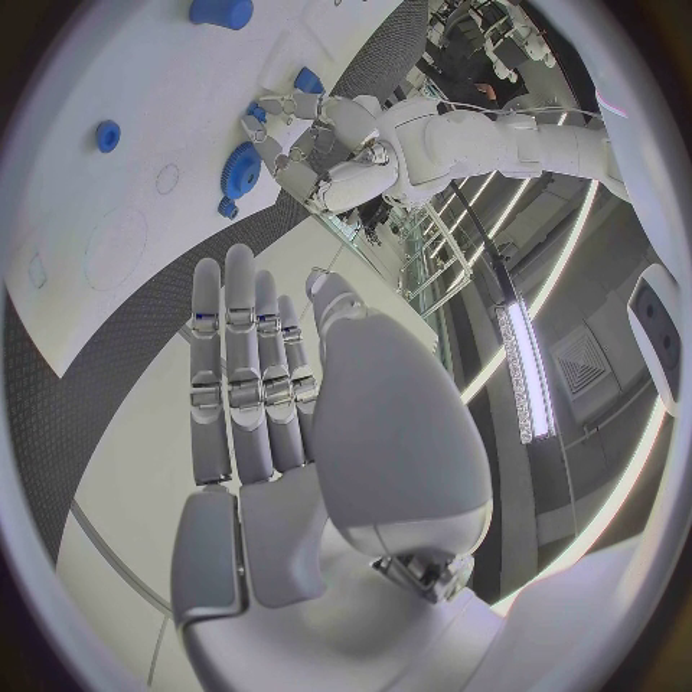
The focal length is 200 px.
(1) How far does point (299, 265) lie from the point of view of this shot in cm? Answer in JSON.
Solution: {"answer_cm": 94.5}
(2) what is distance of the gear at (241, 169) to the camera
In cm, please. Answer in JSON.
Solution: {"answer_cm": 16.2}
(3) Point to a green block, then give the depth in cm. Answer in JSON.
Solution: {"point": null, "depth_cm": null}
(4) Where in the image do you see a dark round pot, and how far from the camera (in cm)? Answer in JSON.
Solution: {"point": null, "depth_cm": null}
(5) How far is point (212, 251) from me, looking through this camera in cm? Answer in JSON.
Solution: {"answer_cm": 24.3}
